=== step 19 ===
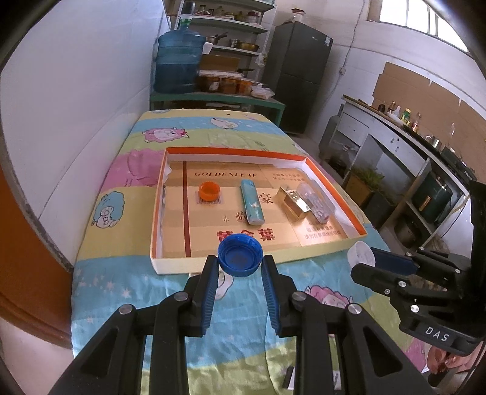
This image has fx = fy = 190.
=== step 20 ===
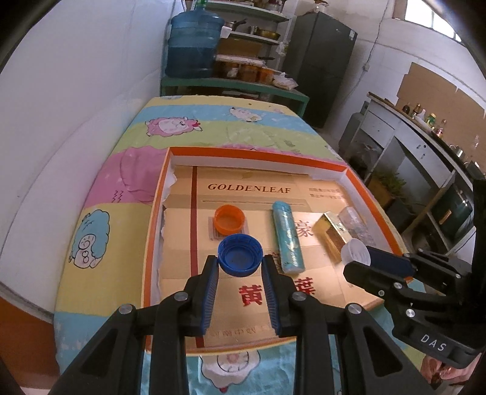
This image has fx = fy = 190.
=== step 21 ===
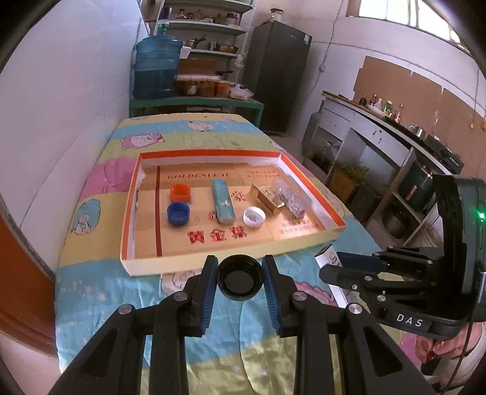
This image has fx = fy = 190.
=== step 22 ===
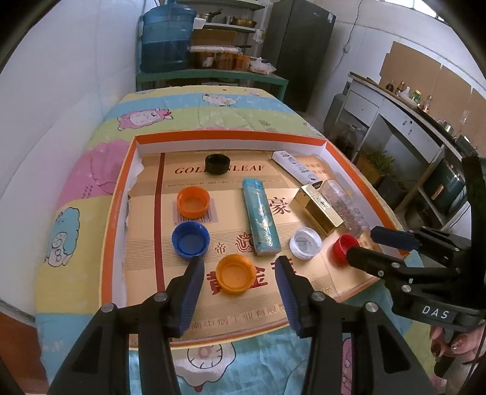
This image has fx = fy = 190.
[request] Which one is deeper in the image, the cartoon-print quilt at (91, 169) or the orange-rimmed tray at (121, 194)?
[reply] the cartoon-print quilt
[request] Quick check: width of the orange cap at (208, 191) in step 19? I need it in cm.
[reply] 3.0 centimeters
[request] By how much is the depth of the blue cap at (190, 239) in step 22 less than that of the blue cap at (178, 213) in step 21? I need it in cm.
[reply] 9.1 centimeters
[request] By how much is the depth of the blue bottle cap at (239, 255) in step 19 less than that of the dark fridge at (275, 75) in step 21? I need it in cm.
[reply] 156.0 centimeters
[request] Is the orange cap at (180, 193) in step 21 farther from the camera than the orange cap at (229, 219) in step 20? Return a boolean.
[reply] true
